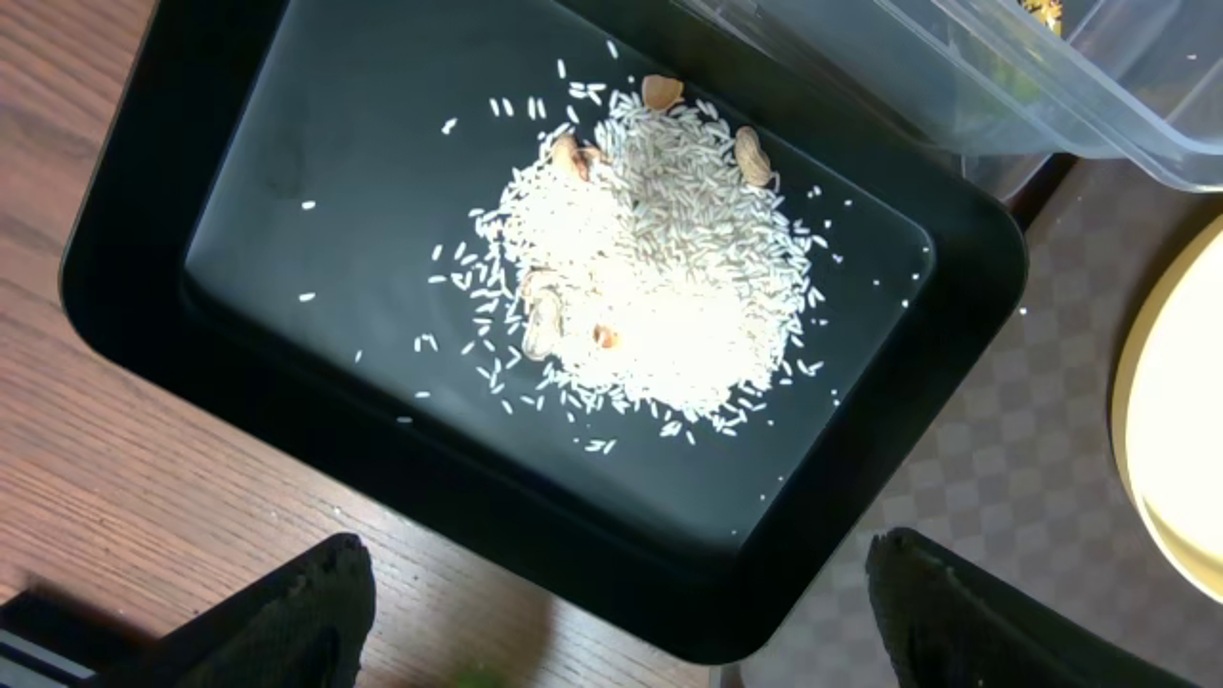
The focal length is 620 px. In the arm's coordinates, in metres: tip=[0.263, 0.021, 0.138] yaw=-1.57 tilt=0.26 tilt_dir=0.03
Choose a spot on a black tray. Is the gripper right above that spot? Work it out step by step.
Black tray: pixel (677, 534)
Going straight down, the gripper lands at: (617, 358)
Error right in the image ≈ 0.026 m
Error up in the image ≈ -0.075 m
Image right, in the arm's axes = (cos(yaw), sin(yaw)) = (cos(-1.57), sin(-1.57)) = (0.001, -1.000)
Image up, in the arm's axes = (-sin(yaw), cos(yaw)) = (1.000, 0.001)
Move = error right × image right + error up × image up = 0.026 × (0.001, -1.000) + (-0.075) × (1.000, 0.001) = (-0.075, -0.026) m
Target = tip + move = (0.263, 0.021) + (-0.075, -0.026) = (0.188, -0.005) m
Length of the move = √((-0.075)² + (-0.026)²) = 0.079 m
Lined up (within 0.02 m)? 0.079 ≥ 0.02, so no
